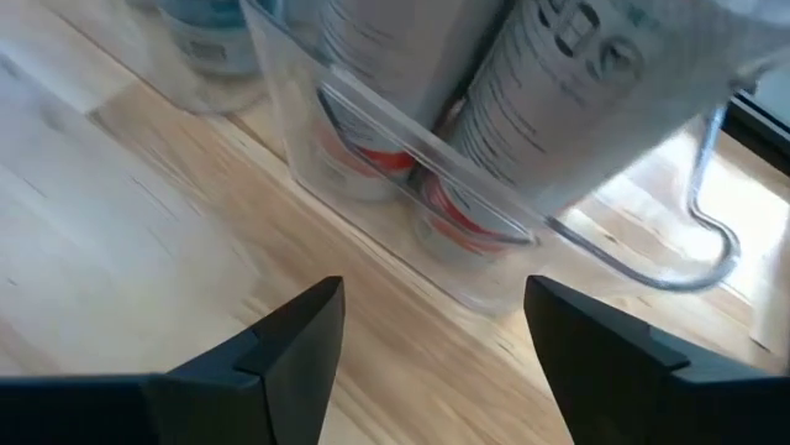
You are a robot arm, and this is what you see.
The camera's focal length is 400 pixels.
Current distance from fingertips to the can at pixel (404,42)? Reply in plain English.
Looks like 69 millimeters.
